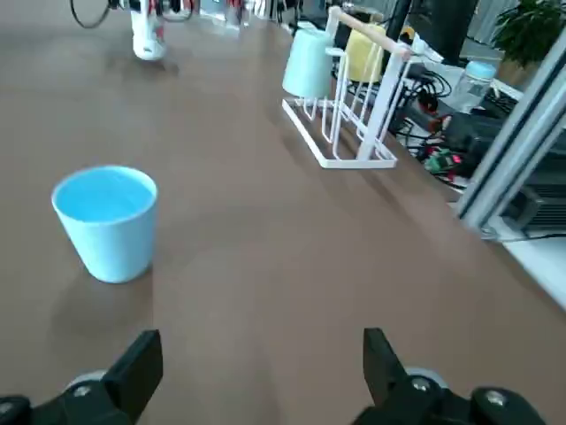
gripper advance needed to reach the blue cup at pixel (103,204)	16.4 cm
finger alignment to the blue cup at pixel (103,204)	15.9 cm to the left, 4.5 cm up
